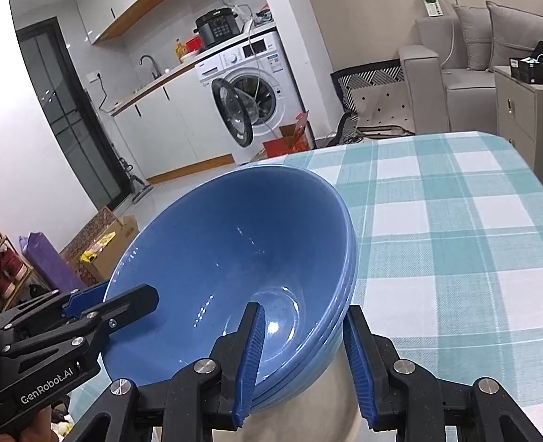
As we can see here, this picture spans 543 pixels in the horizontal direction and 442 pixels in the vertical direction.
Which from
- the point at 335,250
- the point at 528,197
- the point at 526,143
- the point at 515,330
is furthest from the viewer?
the point at 526,143

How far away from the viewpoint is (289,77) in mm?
1610

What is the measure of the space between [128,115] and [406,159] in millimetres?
2567

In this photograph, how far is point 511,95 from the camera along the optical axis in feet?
2.267

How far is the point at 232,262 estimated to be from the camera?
8.67 inches

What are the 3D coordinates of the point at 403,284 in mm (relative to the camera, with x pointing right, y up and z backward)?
(140, -67, -277)

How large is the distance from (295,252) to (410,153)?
0.421m

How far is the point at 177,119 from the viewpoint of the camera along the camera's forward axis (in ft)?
7.071

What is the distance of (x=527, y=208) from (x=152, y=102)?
249.3 centimetres

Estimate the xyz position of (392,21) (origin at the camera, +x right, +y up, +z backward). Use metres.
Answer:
(0.794, 1.434, -1.533)

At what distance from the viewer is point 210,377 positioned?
2.78 inches

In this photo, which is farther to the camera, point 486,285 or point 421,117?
point 421,117

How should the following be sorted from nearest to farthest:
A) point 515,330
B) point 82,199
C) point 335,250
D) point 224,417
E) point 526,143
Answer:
point 224,417, point 335,250, point 515,330, point 526,143, point 82,199

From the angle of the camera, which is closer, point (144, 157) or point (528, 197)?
point (528, 197)

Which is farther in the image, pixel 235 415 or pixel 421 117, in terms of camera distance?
pixel 421 117

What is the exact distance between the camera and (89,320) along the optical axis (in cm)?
12.5

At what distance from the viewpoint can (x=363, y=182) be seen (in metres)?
0.471

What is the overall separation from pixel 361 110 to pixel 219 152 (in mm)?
1166

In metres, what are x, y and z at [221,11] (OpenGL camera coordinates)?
(-0.378, 1.404, -1.532)

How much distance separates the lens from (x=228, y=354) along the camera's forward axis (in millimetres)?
84

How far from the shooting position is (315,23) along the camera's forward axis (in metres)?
1.674

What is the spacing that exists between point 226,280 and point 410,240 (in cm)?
23.2

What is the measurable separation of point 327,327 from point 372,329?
182mm
